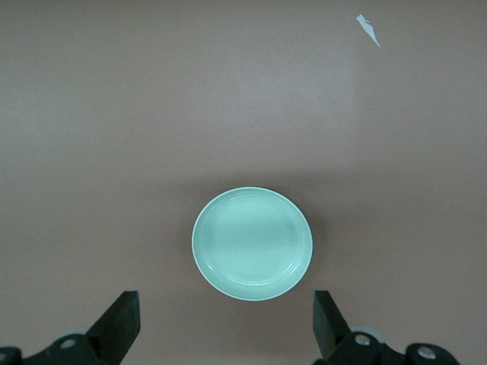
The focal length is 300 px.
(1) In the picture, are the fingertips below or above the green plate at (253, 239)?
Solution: below
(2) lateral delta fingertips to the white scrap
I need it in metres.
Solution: right by 0.187
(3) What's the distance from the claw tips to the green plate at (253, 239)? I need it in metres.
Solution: 0.337
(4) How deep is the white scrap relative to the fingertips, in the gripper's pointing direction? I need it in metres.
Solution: 0.291
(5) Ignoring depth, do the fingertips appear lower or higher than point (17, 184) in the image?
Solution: lower
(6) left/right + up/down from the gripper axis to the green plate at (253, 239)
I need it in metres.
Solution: right by 0.022, down by 0.058
